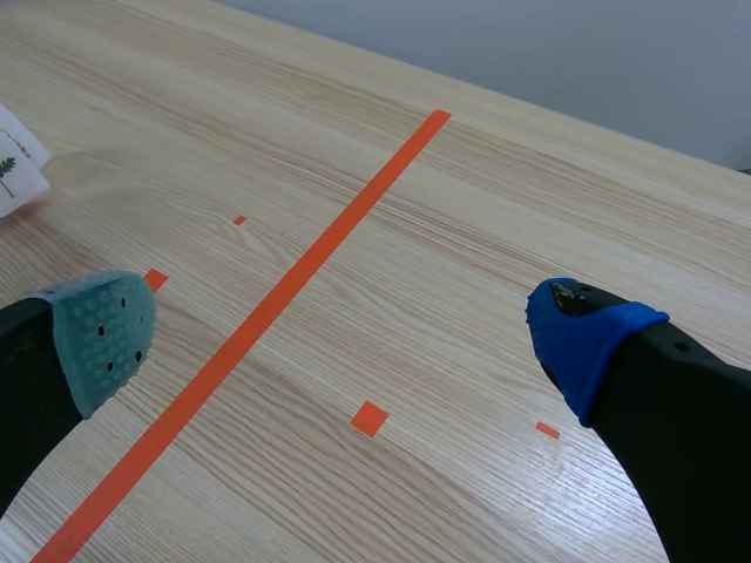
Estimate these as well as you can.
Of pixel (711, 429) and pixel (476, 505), pixel (476, 505) is lower.
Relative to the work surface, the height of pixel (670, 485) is 234 millimeters.
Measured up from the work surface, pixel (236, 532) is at 0 millimeters.
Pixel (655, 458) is 234 millimeters above the work surface.
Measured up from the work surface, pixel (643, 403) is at 237 millimeters.
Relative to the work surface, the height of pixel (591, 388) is 227 millimeters.
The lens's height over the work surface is 313 millimeters.
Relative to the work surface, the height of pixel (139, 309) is 224 millimeters.
